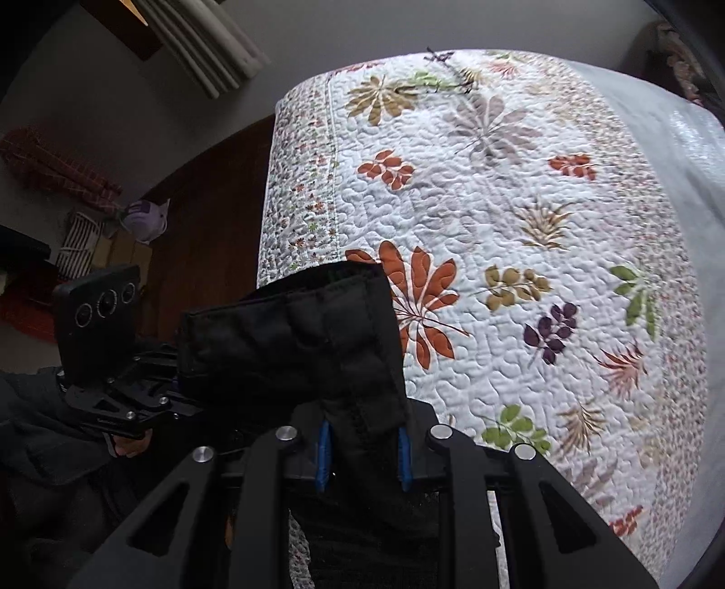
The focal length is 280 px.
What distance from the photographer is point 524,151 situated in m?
0.332

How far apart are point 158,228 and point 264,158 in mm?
815

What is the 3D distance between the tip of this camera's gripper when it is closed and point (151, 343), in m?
0.215

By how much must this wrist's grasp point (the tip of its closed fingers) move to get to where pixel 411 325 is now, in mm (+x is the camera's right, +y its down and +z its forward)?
(58, -16, 203)

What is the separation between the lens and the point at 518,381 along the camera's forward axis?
0.292 meters

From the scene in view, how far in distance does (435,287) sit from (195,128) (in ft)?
4.413

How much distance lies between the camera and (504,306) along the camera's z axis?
0.311 m

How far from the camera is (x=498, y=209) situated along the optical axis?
0.331 metres

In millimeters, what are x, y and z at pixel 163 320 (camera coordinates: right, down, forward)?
(-1011, 61, 1156)

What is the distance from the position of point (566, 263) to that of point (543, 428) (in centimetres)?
21.8

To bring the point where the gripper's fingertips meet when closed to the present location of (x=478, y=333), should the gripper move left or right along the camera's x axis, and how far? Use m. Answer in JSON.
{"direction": "right", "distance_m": 0.138}

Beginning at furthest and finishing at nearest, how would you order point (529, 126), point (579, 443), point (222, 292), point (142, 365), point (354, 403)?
point (222, 292)
point (529, 126)
point (579, 443)
point (142, 365)
point (354, 403)

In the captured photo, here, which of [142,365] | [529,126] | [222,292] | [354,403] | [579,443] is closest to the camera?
[354,403]

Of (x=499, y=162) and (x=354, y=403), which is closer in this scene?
(x=354, y=403)

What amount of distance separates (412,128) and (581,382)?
45.0 centimetres

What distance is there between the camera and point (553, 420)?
0.887 feet

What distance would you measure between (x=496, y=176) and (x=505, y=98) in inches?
7.90

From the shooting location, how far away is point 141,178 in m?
1.080

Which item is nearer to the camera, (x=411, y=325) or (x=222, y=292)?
(x=411, y=325)

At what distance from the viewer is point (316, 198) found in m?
0.393

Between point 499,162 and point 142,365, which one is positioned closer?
point 142,365

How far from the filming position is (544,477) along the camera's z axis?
0.171 feet

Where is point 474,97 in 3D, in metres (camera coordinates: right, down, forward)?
(0.199, -0.376, 0.360)

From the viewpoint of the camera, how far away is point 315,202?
39.2 cm

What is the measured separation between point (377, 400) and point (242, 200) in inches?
51.39

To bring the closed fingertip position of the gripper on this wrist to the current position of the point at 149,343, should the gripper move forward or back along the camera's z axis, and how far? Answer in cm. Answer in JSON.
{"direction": "forward", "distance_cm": 7.7}

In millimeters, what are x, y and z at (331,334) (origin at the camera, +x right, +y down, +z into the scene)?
(-9, 8, 83)
